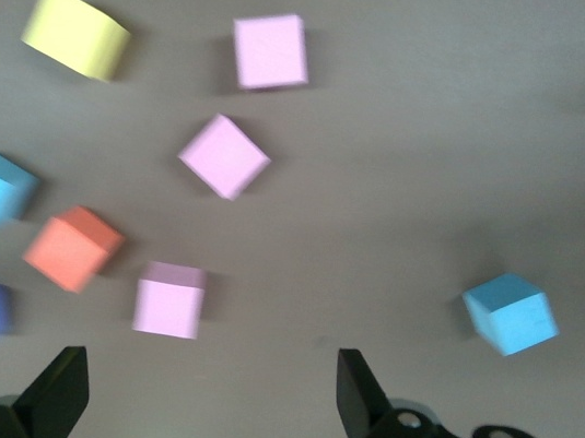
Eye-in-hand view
<question>From the camera's view, which of left or right makes the statement 'the pink cube at 171,289 lies to the ___ of the orange block at 75,243' true?
A) right
B) left</question>
<answer>A) right</answer>
<question>To bring the pink cube at 171,289 into the middle of the view after focusing on the pink block at 270,43, should I tell the operator to pan left or right?
A) left
B) right</question>
<answer>A) left</answer>
<question>Which direction, left or right from the camera's perspective, does the orange block at 75,243 travel if someone pushes it directly toward the blue block at 509,308?
A) left
B) right</question>
<answer>B) right</answer>
<question>If your eyes travel down the frame, which of the pink block at 270,43 or the pink cube at 171,289 is the final one they meet?
A) the pink block
B) the pink cube</question>
<answer>B) the pink cube</answer>
